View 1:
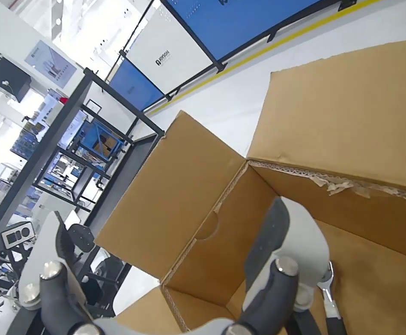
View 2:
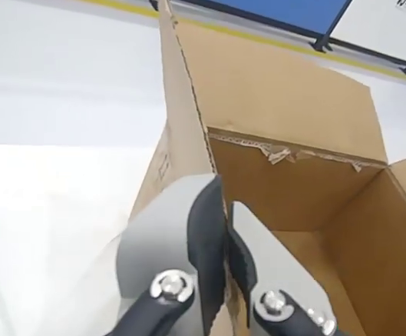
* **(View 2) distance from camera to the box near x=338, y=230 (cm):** 48
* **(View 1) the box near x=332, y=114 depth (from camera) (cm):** 23
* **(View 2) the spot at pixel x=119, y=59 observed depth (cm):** 186
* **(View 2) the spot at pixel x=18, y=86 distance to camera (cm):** 147
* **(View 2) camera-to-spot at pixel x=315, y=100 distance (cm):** 40
